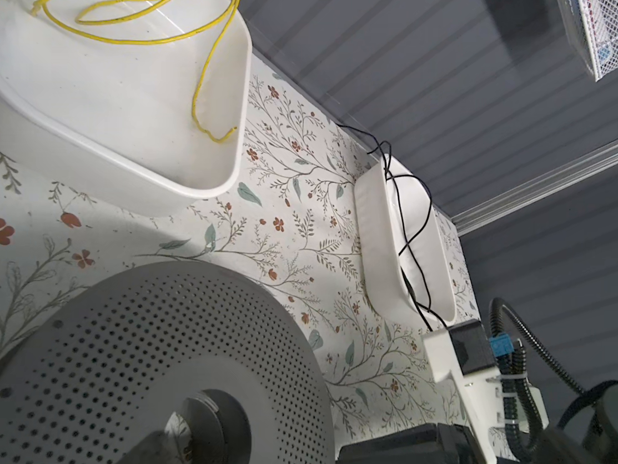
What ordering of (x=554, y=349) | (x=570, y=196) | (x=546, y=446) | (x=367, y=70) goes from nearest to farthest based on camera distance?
(x=546, y=446)
(x=367, y=70)
(x=554, y=349)
(x=570, y=196)

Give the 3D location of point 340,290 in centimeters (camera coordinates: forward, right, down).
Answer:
(46.0, 4.1, 6.8)

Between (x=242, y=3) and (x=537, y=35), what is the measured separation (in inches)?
17.40

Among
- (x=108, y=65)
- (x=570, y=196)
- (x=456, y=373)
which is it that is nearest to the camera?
(x=456, y=373)

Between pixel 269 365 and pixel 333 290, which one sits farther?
pixel 333 290

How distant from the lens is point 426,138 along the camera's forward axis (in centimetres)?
72.8

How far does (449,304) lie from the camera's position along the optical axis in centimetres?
55.0

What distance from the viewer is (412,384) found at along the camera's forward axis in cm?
50.0

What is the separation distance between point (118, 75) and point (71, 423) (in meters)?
0.27

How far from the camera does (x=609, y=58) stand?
45.5cm

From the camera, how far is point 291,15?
527mm

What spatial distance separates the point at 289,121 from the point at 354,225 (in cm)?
16.4

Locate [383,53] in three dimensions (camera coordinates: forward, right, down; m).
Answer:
(0.575, 0.119, -0.259)

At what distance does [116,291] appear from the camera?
206 mm

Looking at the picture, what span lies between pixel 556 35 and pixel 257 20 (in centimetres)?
45.6

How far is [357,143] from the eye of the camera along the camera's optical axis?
2.164 ft

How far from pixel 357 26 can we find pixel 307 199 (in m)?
0.26

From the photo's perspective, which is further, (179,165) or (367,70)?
(367,70)

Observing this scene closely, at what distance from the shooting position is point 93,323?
0.636ft

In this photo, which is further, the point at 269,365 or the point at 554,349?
the point at 554,349

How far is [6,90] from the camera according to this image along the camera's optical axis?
0.21 m

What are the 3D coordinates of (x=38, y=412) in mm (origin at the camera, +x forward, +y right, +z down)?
(166, -108, 68)

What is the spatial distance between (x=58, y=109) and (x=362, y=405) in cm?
37.3
